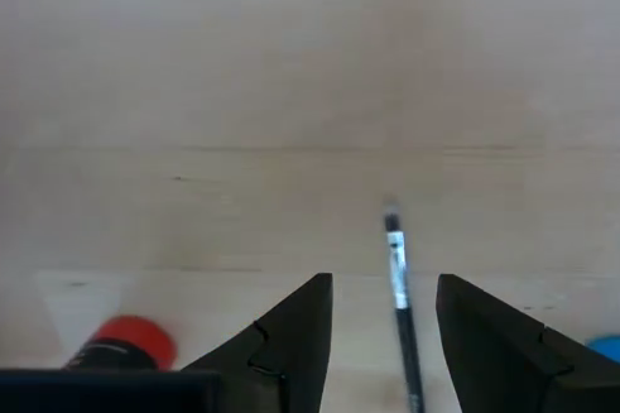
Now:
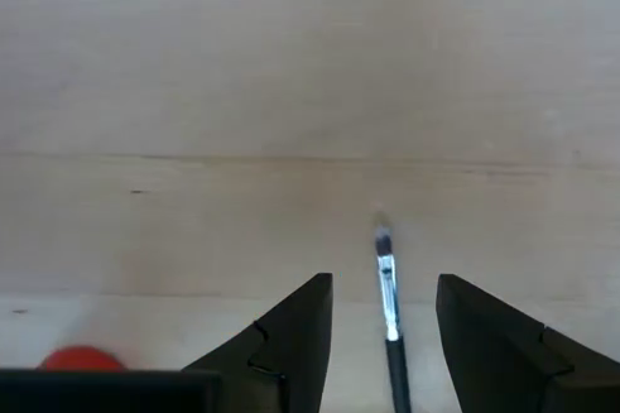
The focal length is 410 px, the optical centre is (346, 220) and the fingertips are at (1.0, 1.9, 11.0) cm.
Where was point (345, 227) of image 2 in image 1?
[357, 207]
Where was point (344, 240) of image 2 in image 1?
[356, 219]
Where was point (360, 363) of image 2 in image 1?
[372, 331]
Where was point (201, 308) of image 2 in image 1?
[234, 283]
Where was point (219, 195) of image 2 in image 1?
[249, 181]
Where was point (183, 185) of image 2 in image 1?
[218, 172]
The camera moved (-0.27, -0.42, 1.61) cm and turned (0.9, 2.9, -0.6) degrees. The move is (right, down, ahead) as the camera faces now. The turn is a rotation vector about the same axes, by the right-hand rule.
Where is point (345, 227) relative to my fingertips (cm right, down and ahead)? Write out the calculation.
Match in image 1: (357, 207)
Lens distortion: small
Corrected for the turn = (357, 207) rotated by (-0.9, -2.9, 0.6) degrees = (336, 213)
Disparity in y = 213 - 227 = -14 px
Pixels from centre = 213 - 220 = -7 px
Depth = (focal length × move down - pixels from centre × move ahead) / disparity = (410 × (-0.42) - (-7) × 1.61) / (-14) = (-172.2 - (-11.27)) / (-14) = -160.93 / (-14) = 11.5 cm
Right of the camera = (x - centre x) × depth / focal length = (345 - 346) × 11.5 / 410 = 0.0 cm
Down from the camera = (y - centre y) × depth / focal length = (227 - 220) × 11.5 / 410 = 0.2 cm
From the fingertips = (right, down, depth) - fingertips = (0.0, 0.2, 11.5) - (1.0, 1.9, 11.0) = (-1.0, -1.7, 0.5) cm
Between the fingers? maybe
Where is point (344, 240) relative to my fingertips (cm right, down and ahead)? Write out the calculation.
Match in image 1: (356, 219)
Lens distortion: small
Corrected for the turn = (356, 219) rotated by (-0.9, -2.9, 0.6) degrees = (335, 225)
Disparity in y = 225 - 240 = -15 px
Pixels from centre = 225 - 220 = 5 px
Depth = (focal length × move down - pixels from centre × move ahead) / disparity = (410 × (-0.42) - 5 × 1.61) / (-15) = (-172.2 - 8.05) / (-15) = -180.25 / (-15) = 12.0 cm
Right of the camera = (x - centre x) × depth / focal length = (344 - 346) × 12.0 / 410 = -0.1 cm
Down from the camera = (y - centre y) × depth / focal length = (240 - 220) × 12.0 / 410 = 0.6 cm
From the fingertips = (right, down, depth) - fingertips = (-0.1, 0.6, 12.0) - (1.0, 1.9, 11.0) = (-1.1, -1.3, 1.0) cm
Between the fingers? maybe
